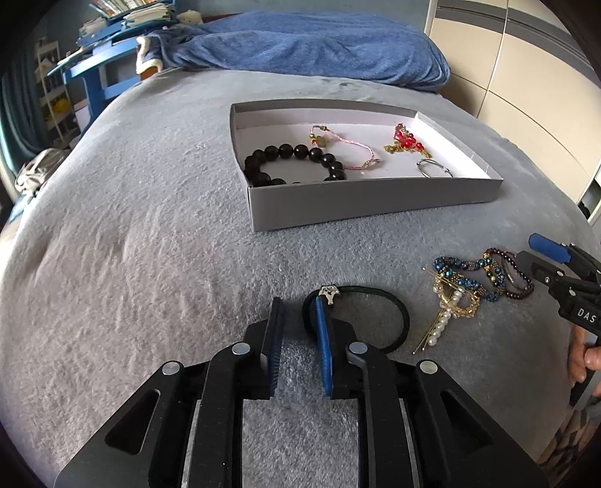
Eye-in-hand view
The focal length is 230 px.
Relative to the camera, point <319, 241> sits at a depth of 6 in.
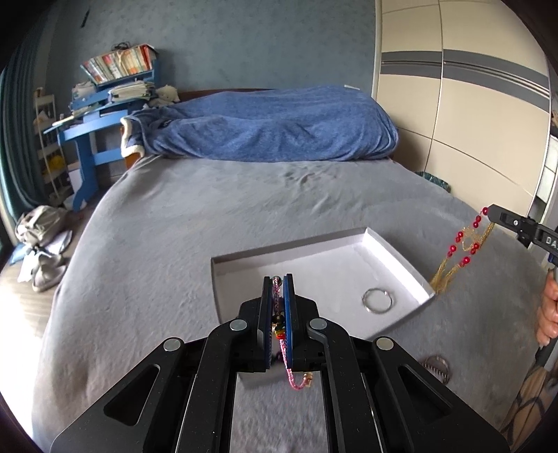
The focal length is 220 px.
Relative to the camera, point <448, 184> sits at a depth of 45 in.
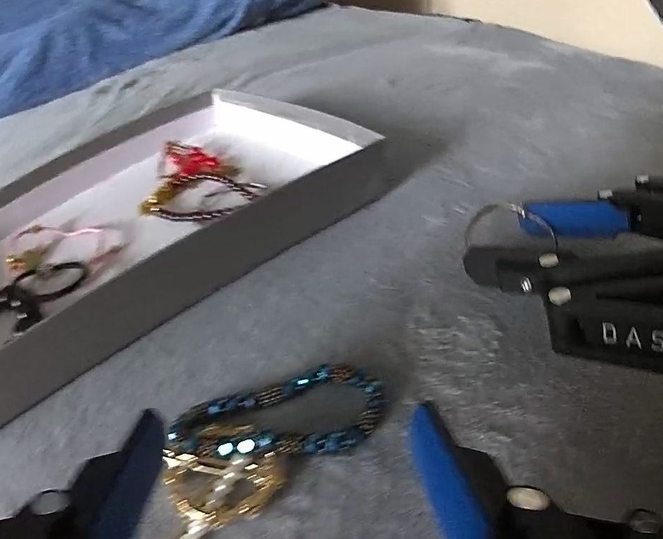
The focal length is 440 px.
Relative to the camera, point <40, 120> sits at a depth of 21 in.
